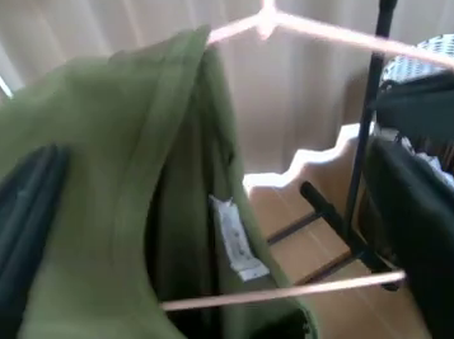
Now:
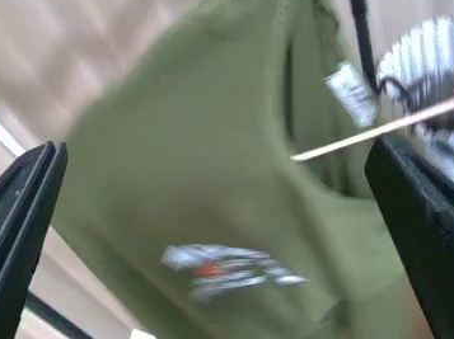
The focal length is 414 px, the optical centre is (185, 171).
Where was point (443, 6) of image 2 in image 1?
out of view
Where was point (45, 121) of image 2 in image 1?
[19, 29]
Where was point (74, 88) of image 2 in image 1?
[59, 0]
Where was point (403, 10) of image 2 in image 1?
[431, 12]
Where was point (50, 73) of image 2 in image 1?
out of view
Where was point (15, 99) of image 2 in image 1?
out of view
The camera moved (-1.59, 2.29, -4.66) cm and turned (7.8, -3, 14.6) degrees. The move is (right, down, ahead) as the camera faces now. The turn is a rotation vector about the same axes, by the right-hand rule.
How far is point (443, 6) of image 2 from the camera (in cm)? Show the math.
In image 1: out of view, so can't triangulate
Depth by eye ≈ 123.3 cm
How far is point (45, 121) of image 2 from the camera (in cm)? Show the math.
In image 1: (19, 29)
Lens distortion: small
Corrected for the turn = (19, 29) rotated by (-7.8, 3, -14.6) degrees = (26, 132)
Disparity in x = 26 - 45 = -19 px
Pixels from centre = 26 - 185 = -159 px
Depth = (focal length * move right - pixels from centre * move ahead) / disparity = (414 * (-1.59) - (-159) * (-4.66)) / (-19) = (-658.26 - 740.94) / (-19) = -1399.2 / (-19) = 73.6 cm
